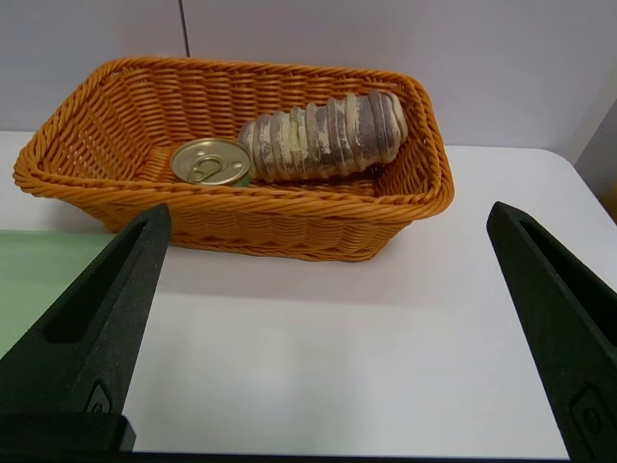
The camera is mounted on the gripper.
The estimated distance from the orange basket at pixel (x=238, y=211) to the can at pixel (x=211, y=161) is 4.0 inches.
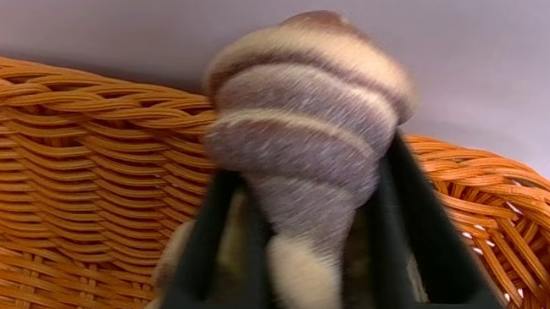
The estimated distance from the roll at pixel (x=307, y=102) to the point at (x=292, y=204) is 0.7 inches.
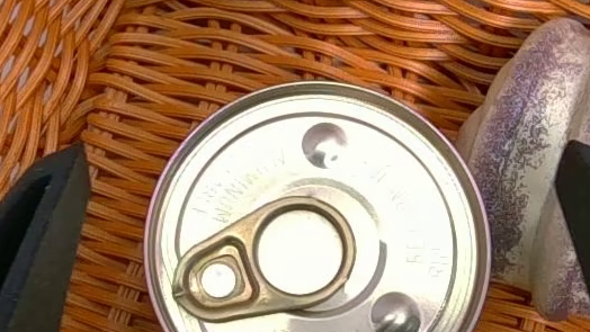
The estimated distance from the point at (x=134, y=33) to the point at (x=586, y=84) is 4.5 inches.
